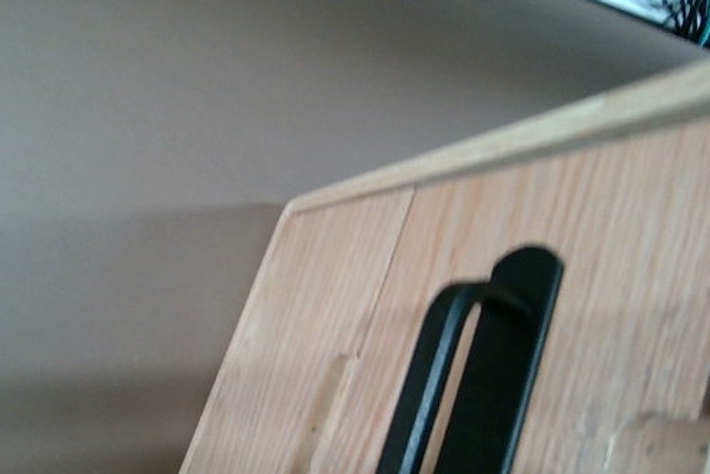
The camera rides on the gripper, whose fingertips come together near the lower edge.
I need to center on the handle located at (431, 414). Shift left or right?
=> Right.
